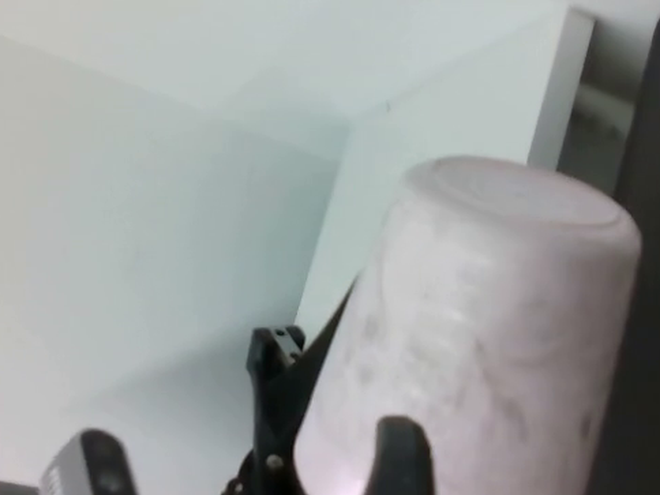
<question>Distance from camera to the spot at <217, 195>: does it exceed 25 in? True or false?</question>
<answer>True</answer>
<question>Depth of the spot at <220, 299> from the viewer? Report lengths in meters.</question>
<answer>1.419 m</answer>
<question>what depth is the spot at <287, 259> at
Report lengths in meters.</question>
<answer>1.460 m</answer>
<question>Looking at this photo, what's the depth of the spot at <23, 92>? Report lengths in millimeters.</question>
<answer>1307 mm</answer>
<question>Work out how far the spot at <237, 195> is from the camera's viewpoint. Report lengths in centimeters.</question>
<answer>143.1 cm</answer>
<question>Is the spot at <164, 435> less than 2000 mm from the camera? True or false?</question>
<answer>True</answer>
